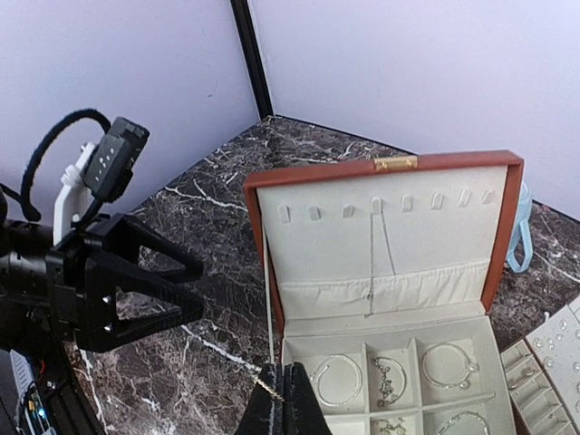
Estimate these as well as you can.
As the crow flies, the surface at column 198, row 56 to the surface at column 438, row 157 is sixty-three centimetres.
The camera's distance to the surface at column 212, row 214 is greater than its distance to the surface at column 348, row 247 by twenty-nine centimetres.
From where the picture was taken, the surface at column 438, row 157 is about twenty-two centimetres away.
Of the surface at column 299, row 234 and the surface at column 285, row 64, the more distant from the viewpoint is the surface at column 285, row 64.
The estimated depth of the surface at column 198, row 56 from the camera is sixty-five centimetres.
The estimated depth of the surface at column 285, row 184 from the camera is twenty-three centimetres.
